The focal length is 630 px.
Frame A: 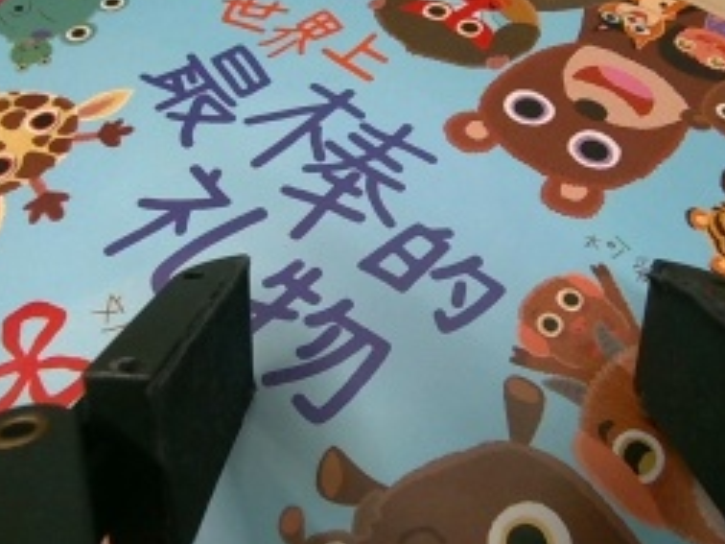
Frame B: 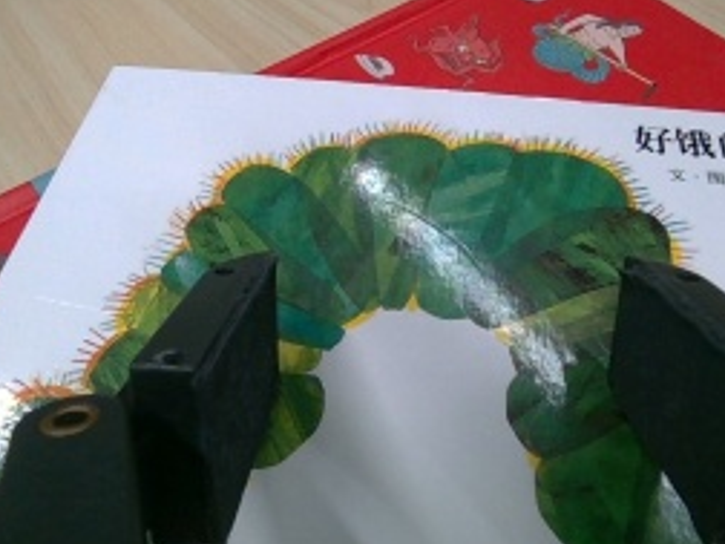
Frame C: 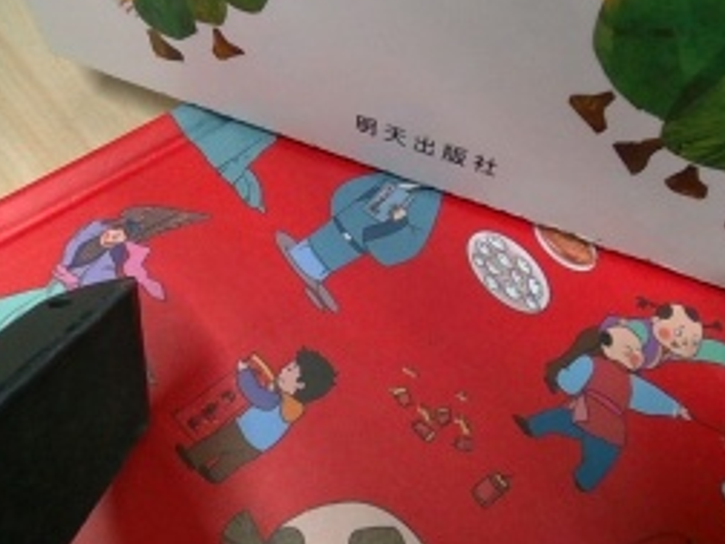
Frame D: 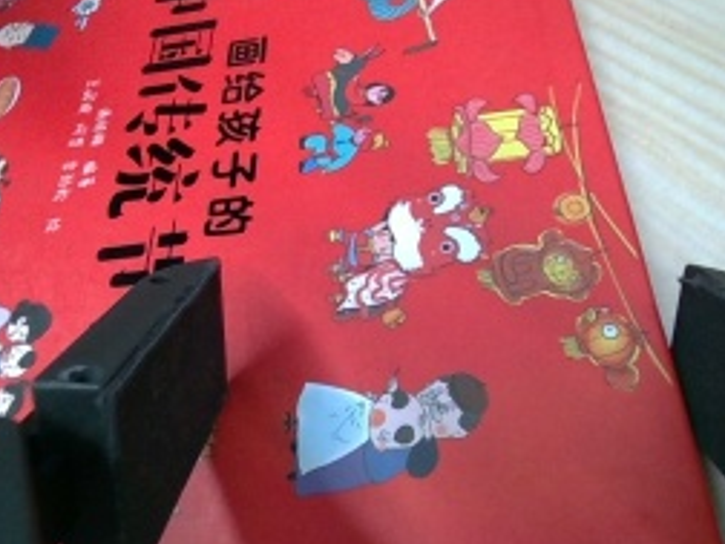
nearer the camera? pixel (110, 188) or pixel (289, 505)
Pixel (289, 505) is closer to the camera.
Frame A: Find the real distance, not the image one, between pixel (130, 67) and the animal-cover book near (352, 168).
That's roughly 6.4 centimeters.
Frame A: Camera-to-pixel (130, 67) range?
Roughly 15.2 centimeters from the viewpoint.
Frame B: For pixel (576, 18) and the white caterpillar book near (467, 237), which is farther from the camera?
Probably pixel (576, 18).
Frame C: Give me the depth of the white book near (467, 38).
8.3 centimeters or so.
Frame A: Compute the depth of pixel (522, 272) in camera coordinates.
Somewhere near 11.7 centimeters.
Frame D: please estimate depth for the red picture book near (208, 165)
The camera is 11.7 centimeters from the red picture book near (208, 165).
